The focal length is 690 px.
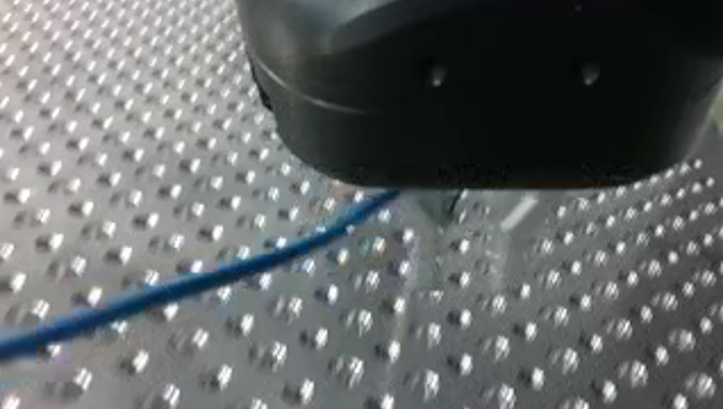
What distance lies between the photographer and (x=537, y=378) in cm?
18.2

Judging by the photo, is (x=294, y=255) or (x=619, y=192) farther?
(x=619, y=192)

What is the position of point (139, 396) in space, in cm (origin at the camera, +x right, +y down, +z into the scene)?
(-5.0, 4.4, 16.0)

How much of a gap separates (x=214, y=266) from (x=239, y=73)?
0.163 meters

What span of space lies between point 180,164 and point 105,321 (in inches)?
3.56

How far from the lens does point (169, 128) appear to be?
11.07 inches

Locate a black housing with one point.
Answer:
(494, 57)

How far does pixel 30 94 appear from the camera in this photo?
0.290 m

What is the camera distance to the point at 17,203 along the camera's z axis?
0.221m

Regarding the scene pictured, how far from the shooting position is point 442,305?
0.206 meters

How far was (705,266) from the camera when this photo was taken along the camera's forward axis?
9.79 inches

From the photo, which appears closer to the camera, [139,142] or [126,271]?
[126,271]

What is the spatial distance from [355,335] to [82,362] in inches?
2.64

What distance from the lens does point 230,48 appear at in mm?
375

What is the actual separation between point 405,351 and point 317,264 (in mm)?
45

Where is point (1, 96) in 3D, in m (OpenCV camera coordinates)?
(-0.139, -0.041, 0.283)

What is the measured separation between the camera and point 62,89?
297 mm
